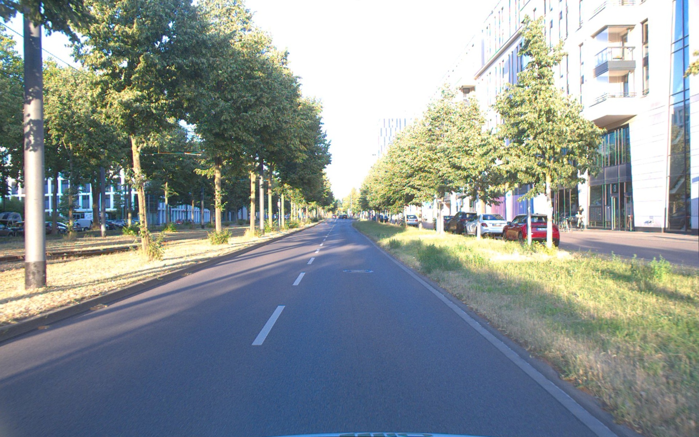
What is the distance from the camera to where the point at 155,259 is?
56.9 ft

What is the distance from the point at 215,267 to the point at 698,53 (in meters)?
13.8

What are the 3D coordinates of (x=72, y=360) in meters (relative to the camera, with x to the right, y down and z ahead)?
(-3.05, 1.49, 6.34)

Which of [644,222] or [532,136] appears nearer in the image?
[532,136]

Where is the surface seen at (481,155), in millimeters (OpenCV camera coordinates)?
(4086, -1838, 19021)

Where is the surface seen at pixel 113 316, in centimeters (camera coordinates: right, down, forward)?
(-370, 147, 898)

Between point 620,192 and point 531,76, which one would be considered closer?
point 531,76

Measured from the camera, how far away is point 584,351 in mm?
6110

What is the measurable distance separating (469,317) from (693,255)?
558 inches

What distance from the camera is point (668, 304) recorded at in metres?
8.55

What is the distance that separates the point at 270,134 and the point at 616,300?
21.9m

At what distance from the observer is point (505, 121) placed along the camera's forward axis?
18.5m

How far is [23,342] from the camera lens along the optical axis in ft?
23.8

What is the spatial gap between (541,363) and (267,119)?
21.8m

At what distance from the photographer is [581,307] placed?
818 cm

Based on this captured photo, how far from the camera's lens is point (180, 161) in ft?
184

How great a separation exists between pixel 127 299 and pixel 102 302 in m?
1.02

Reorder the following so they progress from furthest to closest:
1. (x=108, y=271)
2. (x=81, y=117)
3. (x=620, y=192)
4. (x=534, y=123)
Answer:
1. (x=620, y=192)
2. (x=81, y=117)
3. (x=534, y=123)
4. (x=108, y=271)

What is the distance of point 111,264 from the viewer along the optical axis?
58.6ft

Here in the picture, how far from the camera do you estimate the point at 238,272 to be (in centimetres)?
1628

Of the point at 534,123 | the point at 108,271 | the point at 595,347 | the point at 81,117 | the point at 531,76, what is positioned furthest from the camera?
the point at 81,117

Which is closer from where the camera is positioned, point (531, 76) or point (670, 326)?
point (670, 326)

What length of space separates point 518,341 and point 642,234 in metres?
29.8
